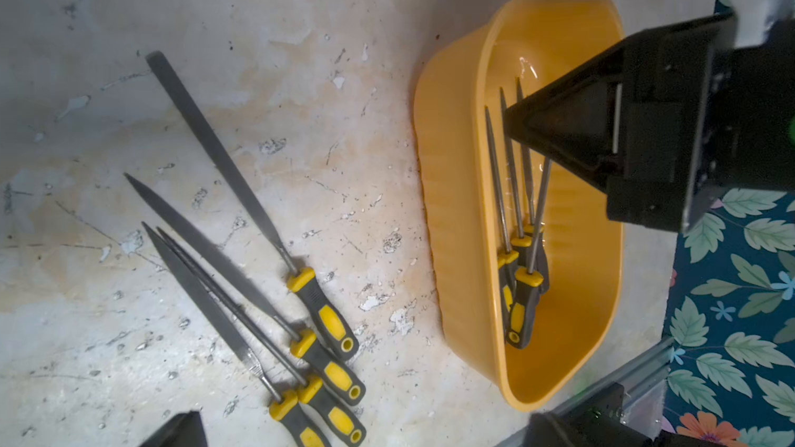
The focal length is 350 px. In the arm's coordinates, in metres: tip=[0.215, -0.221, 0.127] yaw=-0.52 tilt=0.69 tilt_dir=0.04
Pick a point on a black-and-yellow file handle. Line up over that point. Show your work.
Black-and-yellow file handle: pixel (287, 414)
Where the gripper would land: (250, 306)
Gap right in the image ≈ 0.016 m
Gap up in the image ≈ -0.061 m
Image right, in the arm's axes = (cos(yaw), sin(yaw)) = (cos(-0.52), sin(-0.52)) = (0.868, -0.497)
Image up, in the arm's axes = (-sin(yaw), cos(yaw)) = (0.497, 0.868)
Move = gap right × image right + gap up × image up = 0.016 × (0.868, -0.497) + (-0.061) × (0.497, 0.868) = (-0.016, -0.061) m
New position = tip + move = (0.215, -0.221) + (-0.016, -0.061) = (0.199, -0.282) m
Length of the move = √((-0.016)² + (-0.061)²) = 0.063 m
Lined up before moving (within 0.02 m)? 0.063 ≥ 0.02, so no
